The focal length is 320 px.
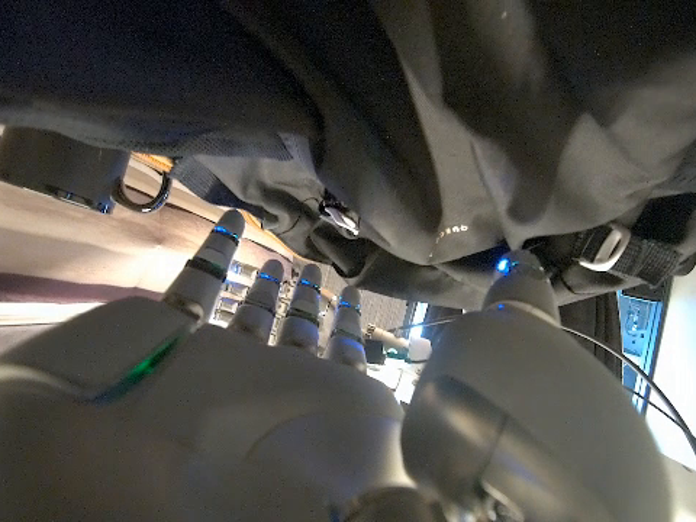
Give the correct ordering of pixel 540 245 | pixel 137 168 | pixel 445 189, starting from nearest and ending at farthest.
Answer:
pixel 445 189 → pixel 540 245 → pixel 137 168

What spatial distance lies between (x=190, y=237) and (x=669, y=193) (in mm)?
705

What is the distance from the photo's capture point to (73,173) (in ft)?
0.928

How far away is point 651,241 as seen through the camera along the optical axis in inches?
6.25

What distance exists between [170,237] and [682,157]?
2.275 feet

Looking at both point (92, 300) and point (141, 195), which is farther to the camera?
point (141, 195)

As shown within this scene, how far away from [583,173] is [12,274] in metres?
0.626

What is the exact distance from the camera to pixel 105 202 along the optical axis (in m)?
0.312

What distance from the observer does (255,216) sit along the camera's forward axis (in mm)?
270

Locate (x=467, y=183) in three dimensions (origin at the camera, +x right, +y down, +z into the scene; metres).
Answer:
(0.070, -0.042, 0.189)

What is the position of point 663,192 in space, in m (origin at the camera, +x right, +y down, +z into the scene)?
(0.135, -0.027, 0.140)

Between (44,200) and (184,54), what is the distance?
21.52 inches

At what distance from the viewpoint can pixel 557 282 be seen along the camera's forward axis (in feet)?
0.714

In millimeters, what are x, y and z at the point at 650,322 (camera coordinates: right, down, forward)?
(1868, 356, 1999)

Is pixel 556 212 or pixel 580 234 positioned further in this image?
pixel 580 234

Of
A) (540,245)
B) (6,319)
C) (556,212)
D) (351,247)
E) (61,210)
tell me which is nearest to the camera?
(556,212)

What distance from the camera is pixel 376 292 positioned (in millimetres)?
358

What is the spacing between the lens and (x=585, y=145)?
0.117 meters

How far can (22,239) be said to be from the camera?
44.3 cm

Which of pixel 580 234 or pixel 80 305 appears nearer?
pixel 580 234

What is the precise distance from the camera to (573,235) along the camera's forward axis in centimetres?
20.0

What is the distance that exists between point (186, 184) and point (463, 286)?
247 mm

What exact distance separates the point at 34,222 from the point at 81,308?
136 millimetres
